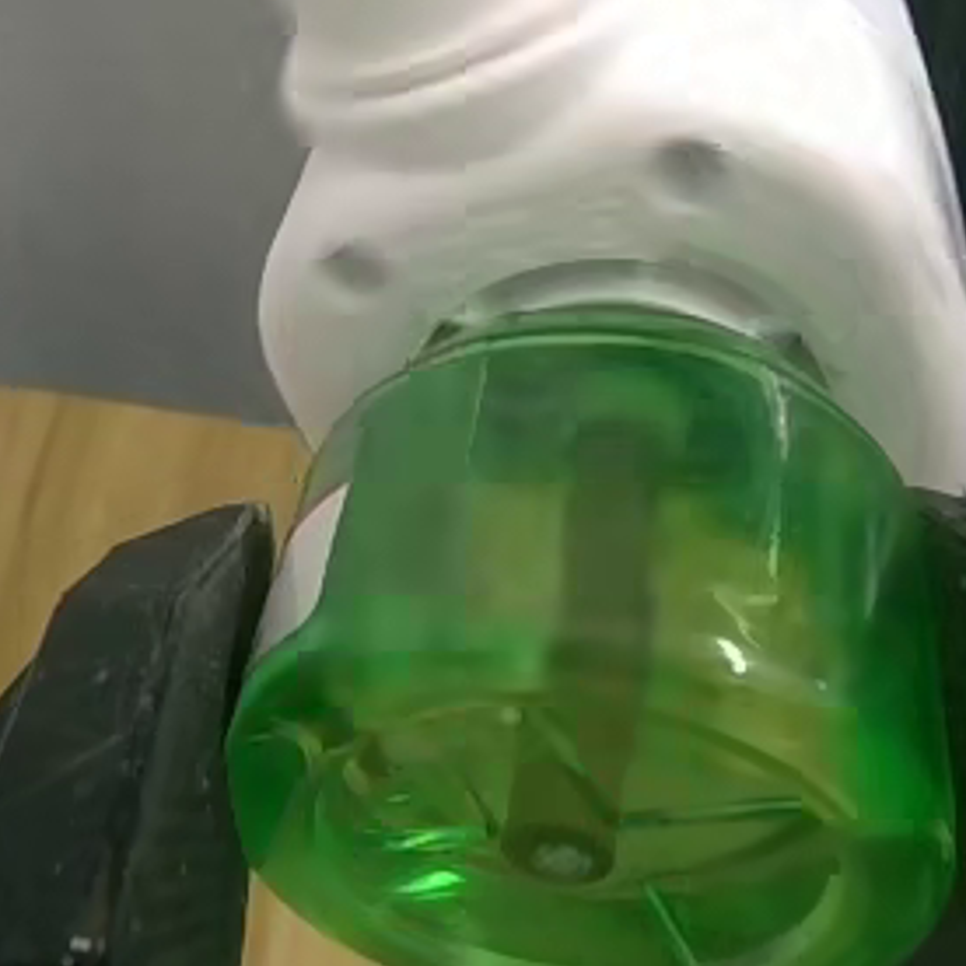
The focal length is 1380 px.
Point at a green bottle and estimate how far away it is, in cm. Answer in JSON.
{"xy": [579, 715], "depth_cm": 7.6}
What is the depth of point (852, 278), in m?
0.098
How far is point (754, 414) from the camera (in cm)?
8.8
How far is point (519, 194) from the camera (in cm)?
9.8
